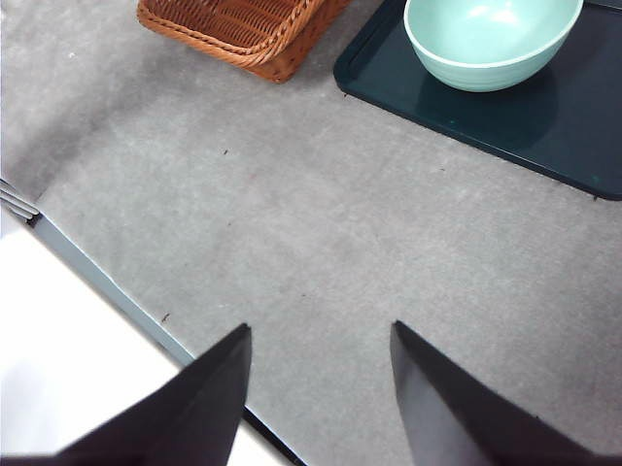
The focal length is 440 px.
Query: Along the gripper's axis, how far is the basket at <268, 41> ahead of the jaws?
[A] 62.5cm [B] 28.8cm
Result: B
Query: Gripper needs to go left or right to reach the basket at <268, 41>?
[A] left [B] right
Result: A
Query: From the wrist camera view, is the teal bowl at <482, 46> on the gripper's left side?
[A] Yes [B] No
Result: B
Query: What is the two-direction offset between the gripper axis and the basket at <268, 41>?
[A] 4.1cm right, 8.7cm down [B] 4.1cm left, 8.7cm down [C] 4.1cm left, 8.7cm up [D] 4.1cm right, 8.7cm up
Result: C
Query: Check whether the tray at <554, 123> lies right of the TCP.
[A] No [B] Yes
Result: B
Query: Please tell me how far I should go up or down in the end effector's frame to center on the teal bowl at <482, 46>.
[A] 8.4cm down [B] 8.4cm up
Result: B
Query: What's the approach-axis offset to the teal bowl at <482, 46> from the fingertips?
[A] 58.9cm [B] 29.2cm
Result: B
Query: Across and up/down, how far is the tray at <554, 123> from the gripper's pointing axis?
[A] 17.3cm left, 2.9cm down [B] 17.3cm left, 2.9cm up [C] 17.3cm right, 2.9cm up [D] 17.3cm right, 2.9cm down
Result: C
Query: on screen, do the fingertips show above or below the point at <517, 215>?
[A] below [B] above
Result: A
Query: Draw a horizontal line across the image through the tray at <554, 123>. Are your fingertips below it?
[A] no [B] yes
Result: B
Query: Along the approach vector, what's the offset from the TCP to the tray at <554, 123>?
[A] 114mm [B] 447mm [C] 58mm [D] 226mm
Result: D
